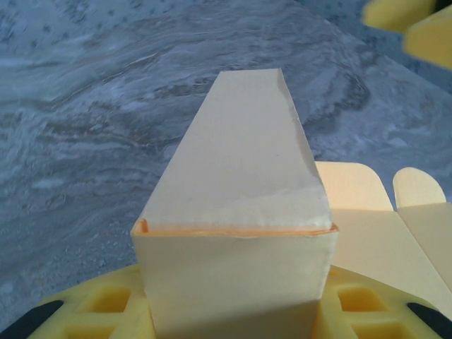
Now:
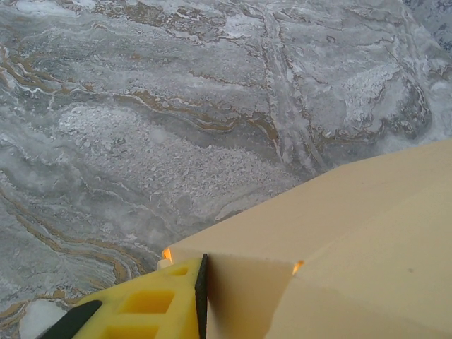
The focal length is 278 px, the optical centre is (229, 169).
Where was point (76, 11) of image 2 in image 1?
[147, 101]
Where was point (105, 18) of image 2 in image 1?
[162, 99]
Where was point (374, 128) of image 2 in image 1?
[331, 110]
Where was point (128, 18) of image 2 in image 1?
[172, 95]
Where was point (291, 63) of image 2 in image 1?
hidden
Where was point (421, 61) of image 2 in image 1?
[353, 57]
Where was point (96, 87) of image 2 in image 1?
[172, 135]
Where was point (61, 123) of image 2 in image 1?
[165, 156]
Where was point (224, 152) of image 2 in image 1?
hidden
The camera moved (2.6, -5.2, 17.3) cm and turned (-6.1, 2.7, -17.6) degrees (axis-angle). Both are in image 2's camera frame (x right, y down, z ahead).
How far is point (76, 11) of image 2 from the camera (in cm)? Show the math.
Match in image 1: (147, 101)
Lens distortion: small
With the camera's turn undone = (147, 101) rotated by (6.1, -2.7, 17.6) degrees = (160, 43)
Parallax in x = 160 - 76 = 84 px
Pixels from centre = 160 - 229 = -69 px
Depth = (focal length * move right - pixels from centre * move ahead) / parallax = (278 * 2.6 - (-69) * 17.3) / 84 = (722.8 - (-1193.7)) / 84 = 1916.5 / 84 = 22.8 cm
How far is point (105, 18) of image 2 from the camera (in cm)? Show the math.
Match in image 1: (162, 99)
Lens distortion: small
With the camera's turn undone = (162, 99) rotated by (6.1, -2.7, 17.6) degrees = (176, 46)
Parallax in x = 176 - 105 = 71 px
Pixels from centre = 176 - 229 = -53 px
Depth = (focal length * move right - pixels from centre * move ahead) / parallax = (278 * 2.6 - (-53) * 17.3) / 71 = (722.8 - (-916.9)) / 71 = 1639.7 / 71 = 23.1 cm
